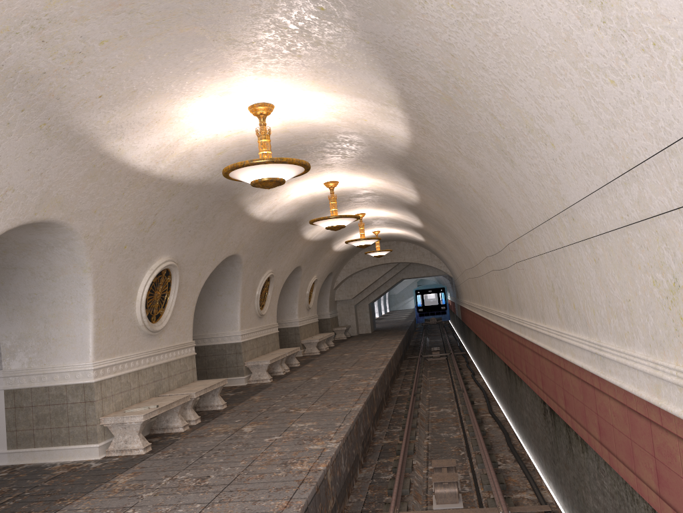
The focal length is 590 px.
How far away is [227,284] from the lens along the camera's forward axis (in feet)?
44.0

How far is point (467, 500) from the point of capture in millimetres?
7986

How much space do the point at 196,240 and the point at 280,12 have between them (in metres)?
6.09

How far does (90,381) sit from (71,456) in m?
0.99

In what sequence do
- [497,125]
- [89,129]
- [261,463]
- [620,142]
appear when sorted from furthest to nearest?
[261,463] → [89,129] → [497,125] → [620,142]

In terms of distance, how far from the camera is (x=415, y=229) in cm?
1843

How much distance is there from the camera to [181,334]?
10.4 meters

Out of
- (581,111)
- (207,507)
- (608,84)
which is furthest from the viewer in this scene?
(207,507)

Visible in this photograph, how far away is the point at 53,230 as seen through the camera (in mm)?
6704

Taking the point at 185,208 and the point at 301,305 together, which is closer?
the point at 185,208

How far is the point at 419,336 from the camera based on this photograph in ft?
118

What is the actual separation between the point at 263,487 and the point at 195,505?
67 cm

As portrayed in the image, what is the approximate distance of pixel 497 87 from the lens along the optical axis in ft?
12.3

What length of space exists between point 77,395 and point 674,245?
727 cm

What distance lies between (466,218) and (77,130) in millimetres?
5823

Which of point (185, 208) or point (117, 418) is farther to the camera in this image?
point (185, 208)

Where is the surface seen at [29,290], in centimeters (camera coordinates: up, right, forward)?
(-44, -403, 762)

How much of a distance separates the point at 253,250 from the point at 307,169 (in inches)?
258

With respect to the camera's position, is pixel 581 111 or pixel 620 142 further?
pixel 581 111

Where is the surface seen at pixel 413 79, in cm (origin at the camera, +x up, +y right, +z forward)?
(145, 59, 485)

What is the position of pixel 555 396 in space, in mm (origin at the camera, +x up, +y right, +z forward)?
(-1468, 2254, 6216)

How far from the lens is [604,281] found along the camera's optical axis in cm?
384

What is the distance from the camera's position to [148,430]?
8.90 meters
